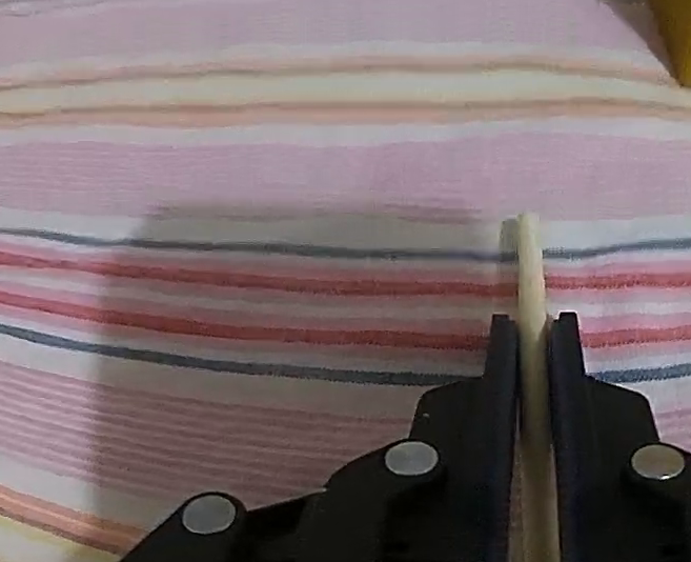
Input: What depth does the camera see point [445, 414] at? A rough figure will do. Don't use digits.
Output: Ninety millimetres.
Input: Point [244, 342] — depth? A rough figure will do. Don't use digits.
Output: One hundred forty-six millimetres.
Input: which one closer to camera, the pale wooden chopstick at [544, 538] or point [258, 235]?
Output: The pale wooden chopstick at [544, 538].
Input: Give me the range from the camera to point [261, 192]. A rough figure will do. Don't use digits.
Output: One hundred sixty-seven millimetres.
Input: Camera distance of point [648, 461]? A rough figure will do. Don't use digits.
Output: Seventy-one millimetres.
Input: Range to point [232, 381]? A rough figure will do. Don't use digits.
Output: One hundred forty-two millimetres.
